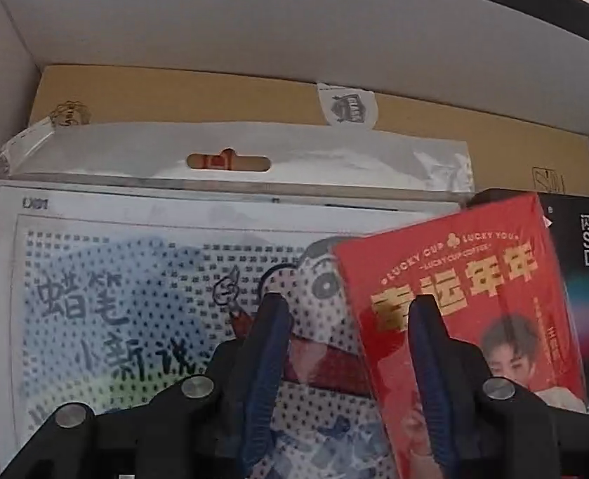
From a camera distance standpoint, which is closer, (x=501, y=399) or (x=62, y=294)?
(x=501, y=399)

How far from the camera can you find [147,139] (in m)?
0.141

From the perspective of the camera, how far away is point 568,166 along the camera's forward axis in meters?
0.193

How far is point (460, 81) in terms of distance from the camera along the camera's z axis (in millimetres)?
158

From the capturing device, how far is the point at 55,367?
0.115m

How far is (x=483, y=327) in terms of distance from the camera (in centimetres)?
14.1

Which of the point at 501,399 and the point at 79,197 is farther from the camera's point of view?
the point at 79,197

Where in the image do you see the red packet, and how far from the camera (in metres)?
(521,277), 0.147 metres

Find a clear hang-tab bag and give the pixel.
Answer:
(236, 161)

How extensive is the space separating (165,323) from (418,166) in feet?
0.346

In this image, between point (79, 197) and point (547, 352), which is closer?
point (79, 197)

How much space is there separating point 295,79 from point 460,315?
0.109m

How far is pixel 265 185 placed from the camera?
140 mm

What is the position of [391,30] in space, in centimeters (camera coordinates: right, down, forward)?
(3.1, -6.8, 12.7)

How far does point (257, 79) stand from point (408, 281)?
9.5 cm

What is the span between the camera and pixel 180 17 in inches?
4.82

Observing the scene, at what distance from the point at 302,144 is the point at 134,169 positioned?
0.059 metres

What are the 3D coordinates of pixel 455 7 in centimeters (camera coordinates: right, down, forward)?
(4.9, -7.1, 11.2)

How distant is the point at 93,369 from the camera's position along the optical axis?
4.64 inches
